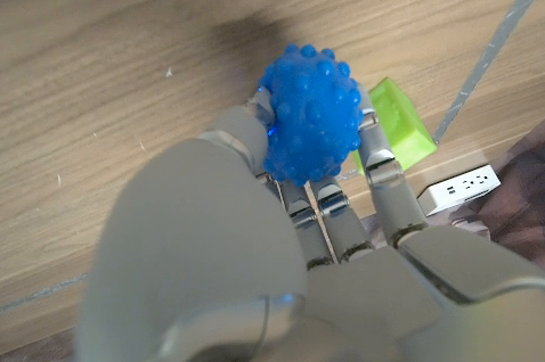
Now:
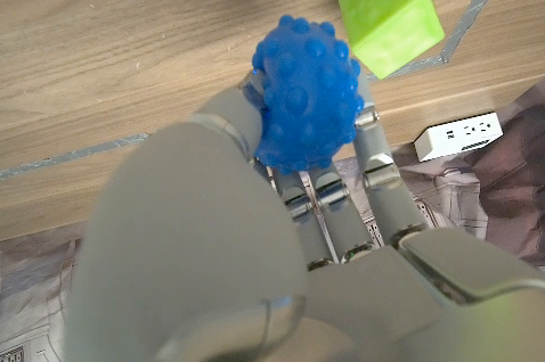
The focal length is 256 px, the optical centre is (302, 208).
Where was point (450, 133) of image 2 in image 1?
[451, 189]
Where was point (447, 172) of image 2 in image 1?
[455, 223]
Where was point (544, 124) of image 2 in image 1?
[537, 167]
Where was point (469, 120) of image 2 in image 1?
[466, 174]
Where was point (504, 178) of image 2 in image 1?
[511, 220]
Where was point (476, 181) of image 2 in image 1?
[484, 229]
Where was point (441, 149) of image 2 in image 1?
[445, 204]
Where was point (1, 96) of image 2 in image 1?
[58, 238]
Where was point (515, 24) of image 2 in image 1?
[492, 109]
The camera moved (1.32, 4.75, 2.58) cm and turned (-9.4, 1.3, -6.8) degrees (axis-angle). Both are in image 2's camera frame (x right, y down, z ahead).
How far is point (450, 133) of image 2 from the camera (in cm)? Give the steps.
In image 1: (451, 189)
Lens distortion: small, but non-square pixels can throw off triangulation
Depth ≈ 49.4 cm
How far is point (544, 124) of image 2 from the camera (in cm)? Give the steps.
In image 1: (537, 167)
Lens distortion: small, but non-square pixels can throw off triangulation
Depth ≈ 53.0 cm
